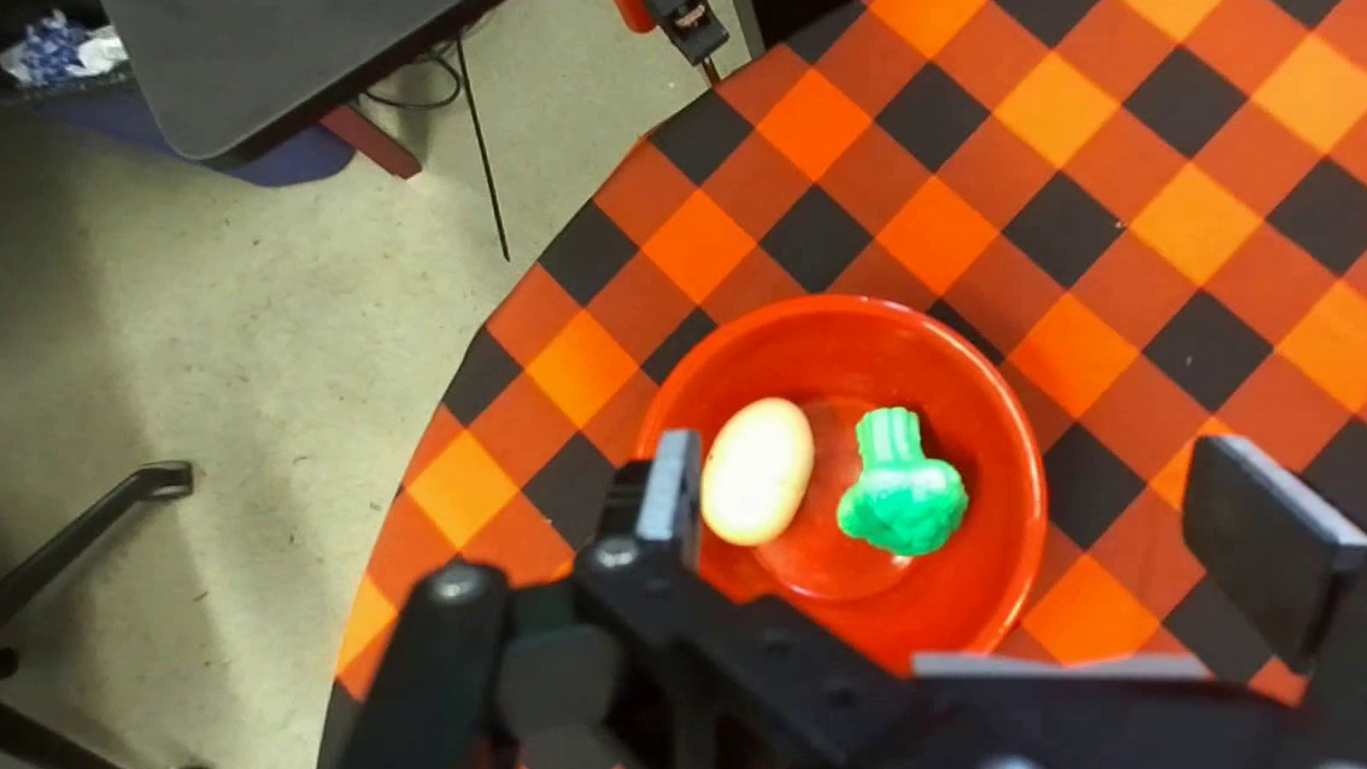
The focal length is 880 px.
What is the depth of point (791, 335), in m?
0.377
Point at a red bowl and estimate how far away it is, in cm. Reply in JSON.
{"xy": [849, 354], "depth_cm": 39.2}
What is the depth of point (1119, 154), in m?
0.409
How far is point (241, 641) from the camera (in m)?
1.282
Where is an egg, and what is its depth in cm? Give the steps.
Position in the image: (757, 467)
Opposite edges: (730, 541), (784, 399)
Span in the image = √((784 - 730)² + (541 - 399)²) = 152 px
True span ≈ 6.5 cm
Distance = focal length × true span / span in the image = 880 × 6.5 / 152 = 37.6 cm
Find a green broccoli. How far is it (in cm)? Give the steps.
Position in the image: (902, 503)
Opposite edges: (891, 552), (919, 434)
Span in the image = √((919 - 891)² + (552 - 434)²) = 121 px
True span ≈ 4.8 cm
Distance = focal length × true span / span in the image = 880 × 4.8 / 121 = 34.9 cm
